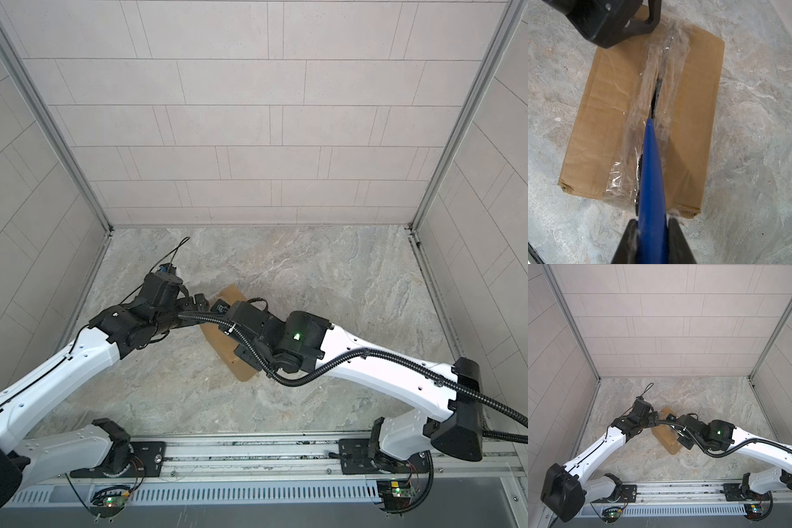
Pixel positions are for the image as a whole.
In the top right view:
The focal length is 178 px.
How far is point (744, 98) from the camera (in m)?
0.404
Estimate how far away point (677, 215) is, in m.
0.162
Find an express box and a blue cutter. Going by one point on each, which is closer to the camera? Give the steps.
Express box: at (602, 121), depth ≈ 15.6 cm
Blue cutter: at (652, 166), depth ≈ 9.7 cm
Comparison: 9.7 < 15.6
Closer to the camera: blue cutter
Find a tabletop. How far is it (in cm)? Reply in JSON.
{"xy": [761, 121], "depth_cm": 40.9}
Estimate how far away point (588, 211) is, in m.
0.288
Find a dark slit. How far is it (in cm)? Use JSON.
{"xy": [656, 97], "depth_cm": 16.9}
